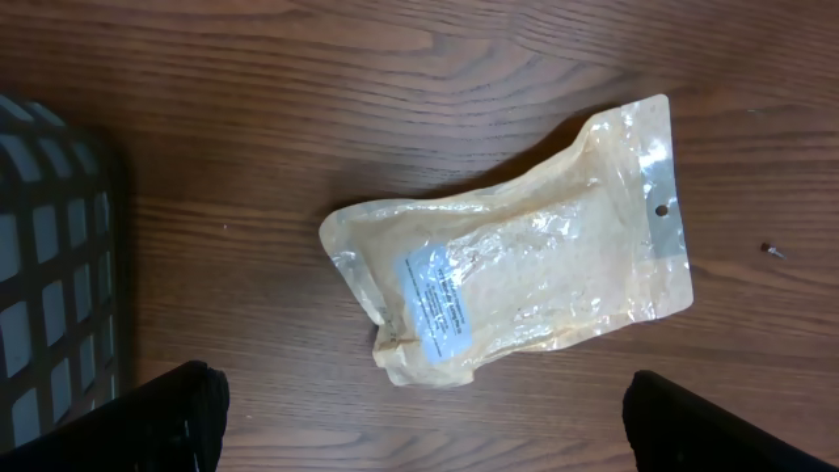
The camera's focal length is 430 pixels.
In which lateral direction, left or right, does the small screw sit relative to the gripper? Right.
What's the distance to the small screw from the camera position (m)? Around 0.325 m.
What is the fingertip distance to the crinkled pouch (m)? Around 0.185 m.
